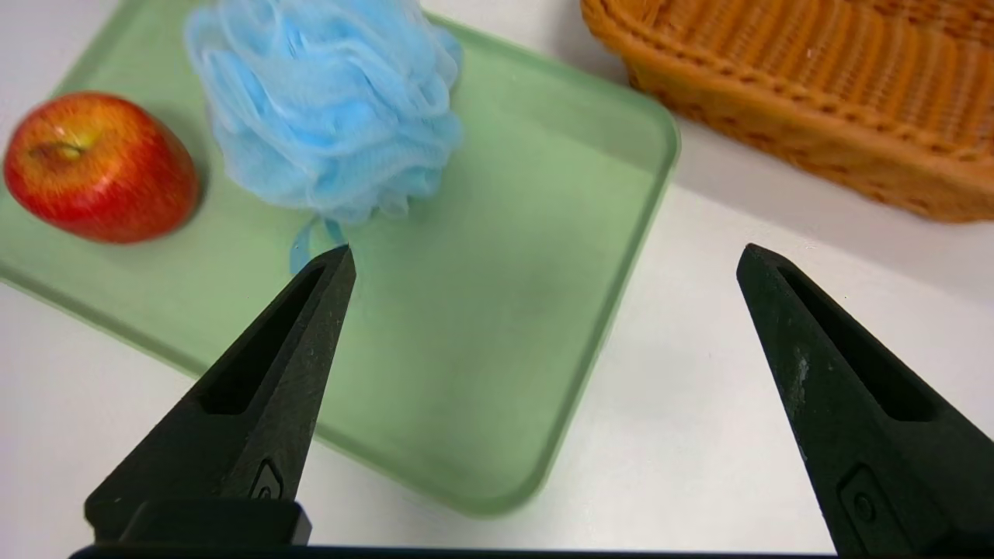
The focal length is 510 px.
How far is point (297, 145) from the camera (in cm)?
23.1
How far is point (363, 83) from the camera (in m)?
0.23
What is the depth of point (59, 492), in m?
0.27
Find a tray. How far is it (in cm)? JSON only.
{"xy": [481, 326], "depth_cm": 29.2}
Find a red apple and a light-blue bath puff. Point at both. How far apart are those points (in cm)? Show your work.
Red apple: pixel (102, 168), depth ~ 24.5 cm
Light-blue bath puff: pixel (329, 109), depth ~ 23.2 cm
Difference in the image plane ~ 12.0 cm
Depth difference = 24.5 - 23.2 = 1.3 cm
Distance = sqrt(difference in the image plane**2 + depth difference**2) = sqrt(12.0**2 + 1.3**2) = 12.1 cm
